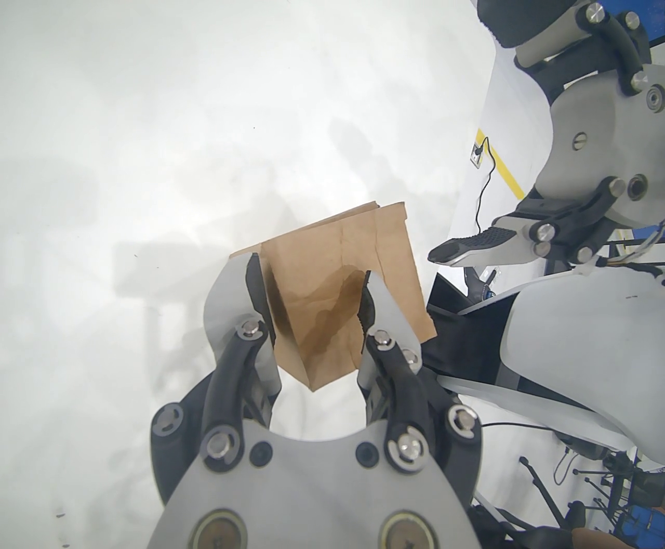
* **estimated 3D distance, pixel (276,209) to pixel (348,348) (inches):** 5.0
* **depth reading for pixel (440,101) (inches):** 12.4
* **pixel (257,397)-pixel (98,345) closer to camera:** pixel (257,397)
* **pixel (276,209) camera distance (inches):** 7.9
